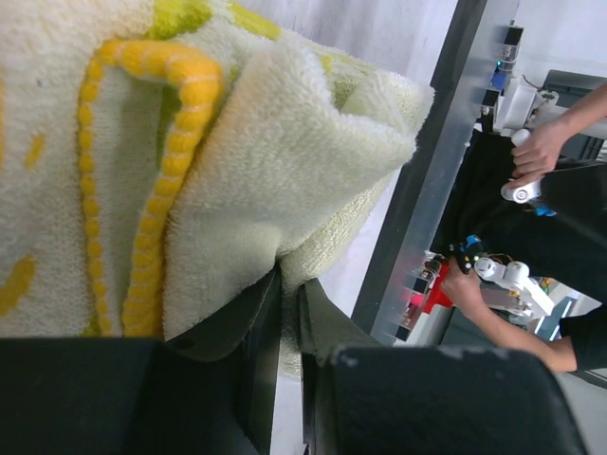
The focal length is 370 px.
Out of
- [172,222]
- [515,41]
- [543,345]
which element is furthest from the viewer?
[543,345]

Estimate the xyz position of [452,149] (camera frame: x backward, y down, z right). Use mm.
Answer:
(-578, -129, 235)

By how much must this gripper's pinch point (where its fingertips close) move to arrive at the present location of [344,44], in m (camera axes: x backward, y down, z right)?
(0.000, -0.093, 0.022)

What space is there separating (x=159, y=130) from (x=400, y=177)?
261 millimetres

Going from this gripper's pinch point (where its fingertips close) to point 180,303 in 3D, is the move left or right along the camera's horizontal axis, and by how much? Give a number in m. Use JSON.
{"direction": "left", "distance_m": 0.029}

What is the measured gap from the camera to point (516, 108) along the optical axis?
0.955 metres

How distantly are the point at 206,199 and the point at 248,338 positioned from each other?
0.035 m

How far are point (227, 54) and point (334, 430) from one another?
90mm

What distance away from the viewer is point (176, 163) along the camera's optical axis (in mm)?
87

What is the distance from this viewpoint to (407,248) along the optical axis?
0.509 meters

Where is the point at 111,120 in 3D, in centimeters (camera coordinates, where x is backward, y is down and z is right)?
(-8.4, -2.5, -4.3)

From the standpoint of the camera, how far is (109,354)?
0.033 metres

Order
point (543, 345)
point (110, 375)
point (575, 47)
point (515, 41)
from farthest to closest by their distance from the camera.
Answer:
point (575, 47) > point (543, 345) > point (515, 41) > point (110, 375)

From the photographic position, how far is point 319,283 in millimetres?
121

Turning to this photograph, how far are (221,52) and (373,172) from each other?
0.049 meters

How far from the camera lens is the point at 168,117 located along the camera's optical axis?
0.294 ft

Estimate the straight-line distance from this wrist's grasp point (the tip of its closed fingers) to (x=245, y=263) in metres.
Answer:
0.042

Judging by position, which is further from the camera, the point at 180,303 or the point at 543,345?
the point at 543,345

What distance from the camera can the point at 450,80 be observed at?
36.5cm

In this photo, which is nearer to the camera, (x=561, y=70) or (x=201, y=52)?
(x=201, y=52)

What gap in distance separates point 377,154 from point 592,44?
2.458 meters

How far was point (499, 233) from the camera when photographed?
39.65 inches

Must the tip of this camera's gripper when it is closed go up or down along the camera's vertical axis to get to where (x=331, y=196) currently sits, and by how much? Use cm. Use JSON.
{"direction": "up", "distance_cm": 2.7}

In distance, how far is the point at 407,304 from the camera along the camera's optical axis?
85.8cm

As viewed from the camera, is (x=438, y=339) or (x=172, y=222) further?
(x=438, y=339)

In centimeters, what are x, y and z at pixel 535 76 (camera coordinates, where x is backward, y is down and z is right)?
(-195.4, -82.5, 124.0)

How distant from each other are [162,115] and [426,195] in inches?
18.07
